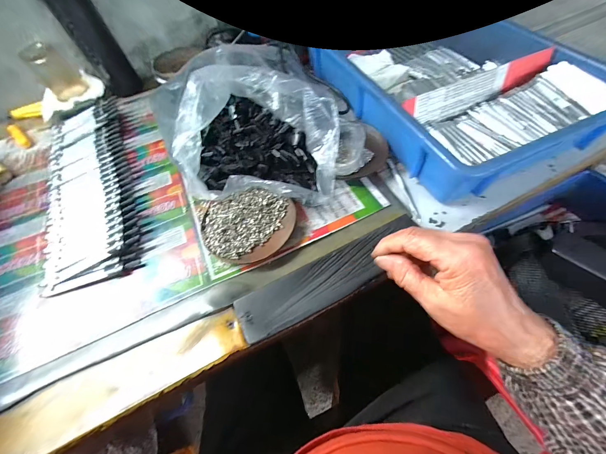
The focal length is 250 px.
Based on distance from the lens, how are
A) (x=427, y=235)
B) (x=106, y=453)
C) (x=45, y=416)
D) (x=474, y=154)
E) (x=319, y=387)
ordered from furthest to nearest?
(x=319, y=387), (x=106, y=453), (x=474, y=154), (x=45, y=416), (x=427, y=235)

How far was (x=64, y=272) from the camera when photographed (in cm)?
30.5

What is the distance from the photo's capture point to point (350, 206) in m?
0.331

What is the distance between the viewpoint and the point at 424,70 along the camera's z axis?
1.536ft

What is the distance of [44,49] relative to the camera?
1.422ft

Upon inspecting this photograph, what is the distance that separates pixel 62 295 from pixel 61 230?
0.092 meters

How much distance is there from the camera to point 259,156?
332 mm

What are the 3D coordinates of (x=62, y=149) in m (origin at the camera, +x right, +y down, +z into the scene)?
(-0.386, -0.124, 0.410)

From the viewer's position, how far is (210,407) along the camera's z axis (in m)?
0.365

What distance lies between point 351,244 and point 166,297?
21.7cm

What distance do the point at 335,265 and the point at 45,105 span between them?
59.7 centimetres

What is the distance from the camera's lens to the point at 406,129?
1.036 ft

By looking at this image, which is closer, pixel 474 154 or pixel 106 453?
pixel 474 154

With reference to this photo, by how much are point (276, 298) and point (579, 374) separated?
232 mm

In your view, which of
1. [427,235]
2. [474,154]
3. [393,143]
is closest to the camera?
[427,235]

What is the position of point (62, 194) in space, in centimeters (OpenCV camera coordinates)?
(-34.0, -4.6, 36.0)

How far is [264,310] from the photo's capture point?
262mm

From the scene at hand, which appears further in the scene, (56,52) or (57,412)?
(56,52)

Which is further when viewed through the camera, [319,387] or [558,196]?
[319,387]

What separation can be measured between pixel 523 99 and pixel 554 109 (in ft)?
0.120

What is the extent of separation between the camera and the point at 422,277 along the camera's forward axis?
201mm

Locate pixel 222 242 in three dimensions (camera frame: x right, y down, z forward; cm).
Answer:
(-9.4, 1.8, 29.7)

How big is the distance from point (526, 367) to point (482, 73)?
1.174ft
